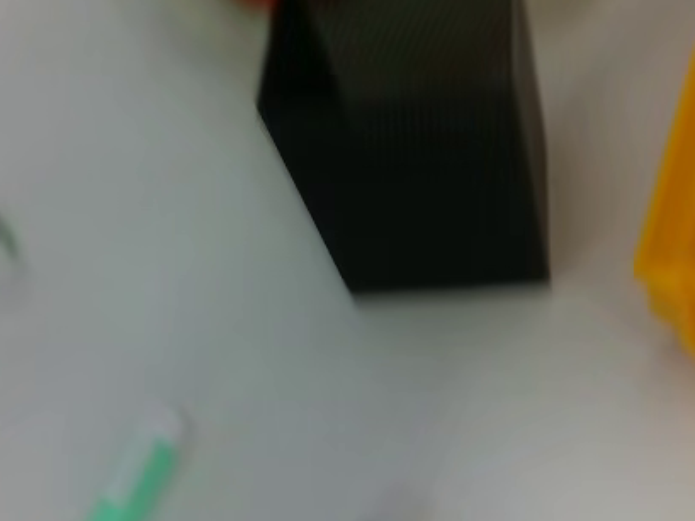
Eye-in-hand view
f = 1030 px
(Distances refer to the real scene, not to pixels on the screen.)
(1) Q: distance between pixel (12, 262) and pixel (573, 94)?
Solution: About 23.4 centimetres
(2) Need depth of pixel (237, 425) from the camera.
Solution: About 35.1 centimetres
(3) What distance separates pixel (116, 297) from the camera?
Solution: About 39.8 centimetres
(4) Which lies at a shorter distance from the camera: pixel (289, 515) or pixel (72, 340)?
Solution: Pixel (289, 515)
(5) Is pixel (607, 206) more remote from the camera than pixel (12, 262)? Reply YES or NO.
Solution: NO
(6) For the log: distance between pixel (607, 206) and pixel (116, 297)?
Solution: About 18.7 centimetres
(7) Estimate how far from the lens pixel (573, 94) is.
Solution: About 39.7 centimetres
